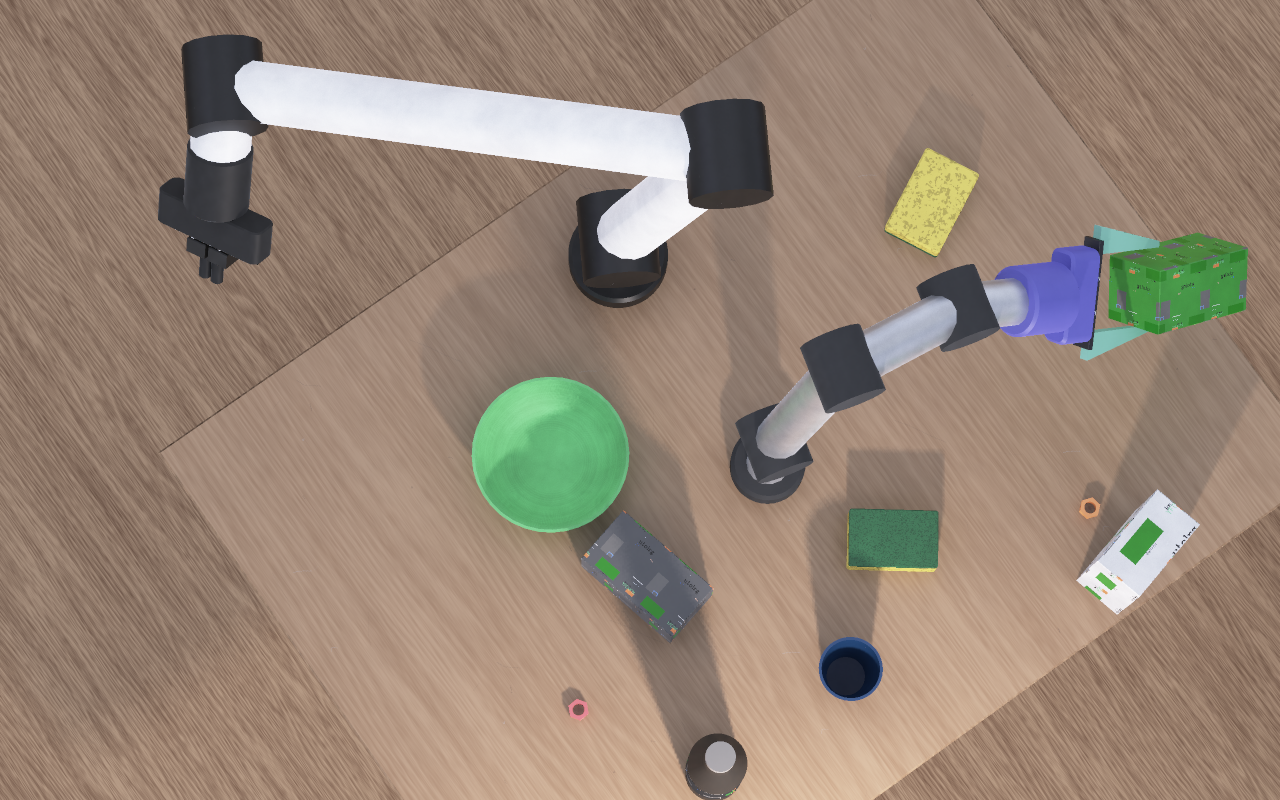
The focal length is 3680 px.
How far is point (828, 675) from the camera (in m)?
3.845
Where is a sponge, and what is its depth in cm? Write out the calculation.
Position in the image: (892, 540)
Edge pixels: (847, 539), (937, 541)
Size in the image = sqrt((937 - 847)^2 + (541 - 539)^2) = 90 px
Actual size ≈ 9.4 cm
Distance = focal length * actual size / size in the image = 3680 * 9.4 / 90 = 384.4 cm
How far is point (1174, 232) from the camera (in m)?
4.846
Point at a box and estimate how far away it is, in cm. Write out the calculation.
Position in the image: (1138, 552)
Edge pixels: (1116, 534), (1160, 571)
Size in the image = sqrt((1160 - 1116)^2 + (571 - 534)^2) = 57 px
Actual size ≈ 5.8 cm
Distance = focal length * actual size / size in the image = 3680 * 5.8 / 57 = 374.5 cm
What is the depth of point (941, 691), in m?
3.847
